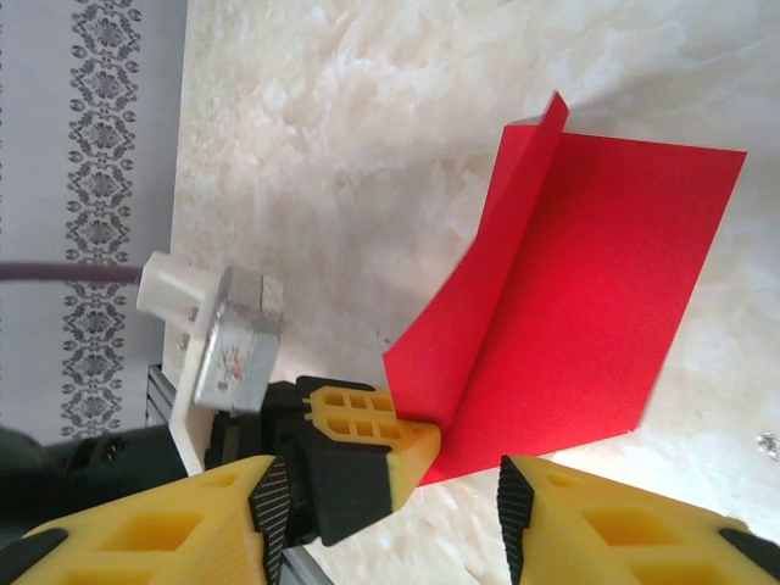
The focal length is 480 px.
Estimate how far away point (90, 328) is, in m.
0.617
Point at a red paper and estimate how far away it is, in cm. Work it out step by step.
Position in the image: (534, 354)
Endpoints: (479, 469), (614, 138)
Span in pixels = √((614 − 479)² + (469 − 138)²) = 357 px
Actual span ≈ 15.3 cm
Distance from the camera = focal length × actual span / span in pixels = 480 × 15.3 / 357 = 20.6 cm
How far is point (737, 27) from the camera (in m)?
0.147
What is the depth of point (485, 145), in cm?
22.2
